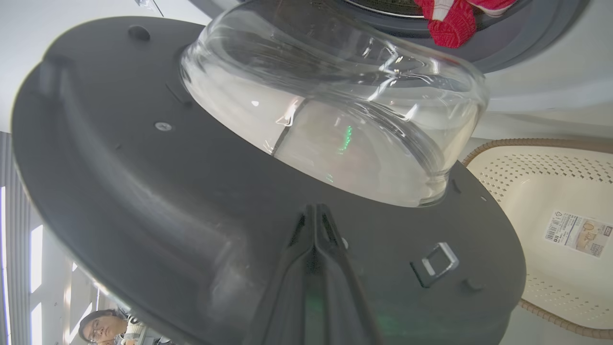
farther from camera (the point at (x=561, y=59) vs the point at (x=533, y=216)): point at (x=533, y=216)
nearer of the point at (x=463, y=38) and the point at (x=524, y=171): point at (x=463, y=38)
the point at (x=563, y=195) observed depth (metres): 0.392
